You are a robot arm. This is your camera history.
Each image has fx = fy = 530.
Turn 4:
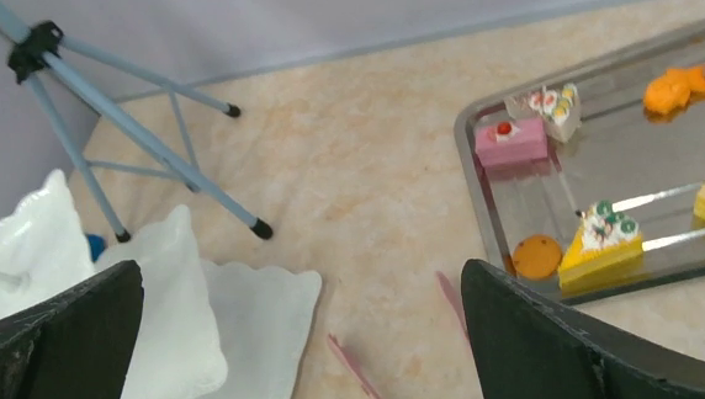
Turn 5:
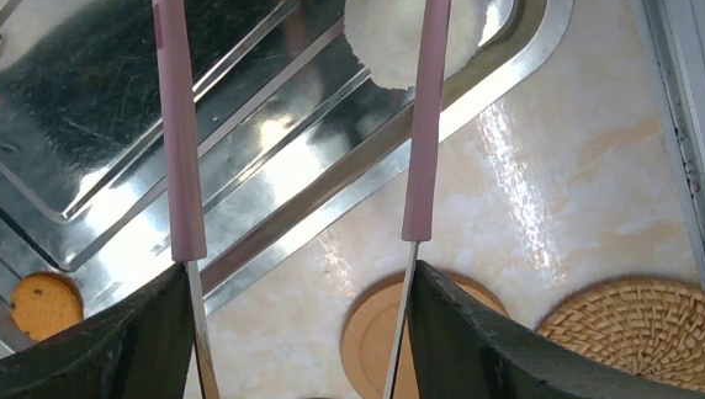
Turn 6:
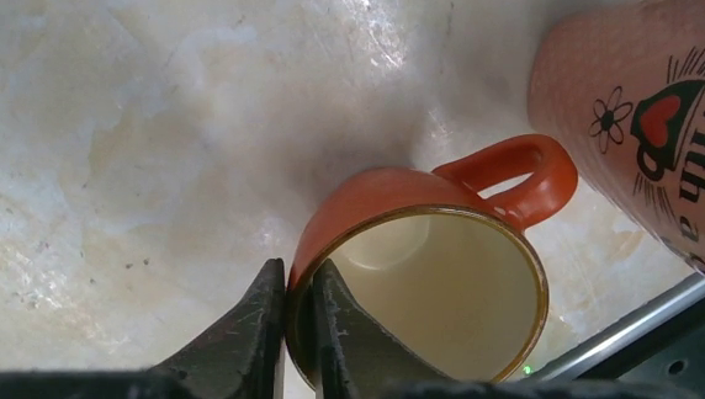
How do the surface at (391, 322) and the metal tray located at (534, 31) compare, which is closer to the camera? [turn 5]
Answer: The metal tray located at (534, 31)
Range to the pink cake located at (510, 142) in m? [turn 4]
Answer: 0.536 m
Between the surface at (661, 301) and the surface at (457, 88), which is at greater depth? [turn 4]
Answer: The surface at (457, 88)
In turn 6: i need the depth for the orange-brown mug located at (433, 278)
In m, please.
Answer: 0.168 m
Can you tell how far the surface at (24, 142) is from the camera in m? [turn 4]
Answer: 0.888 m
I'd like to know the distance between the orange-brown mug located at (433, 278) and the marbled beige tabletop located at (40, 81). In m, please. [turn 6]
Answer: 0.127 m
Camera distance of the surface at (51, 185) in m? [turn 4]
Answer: 0.419 m
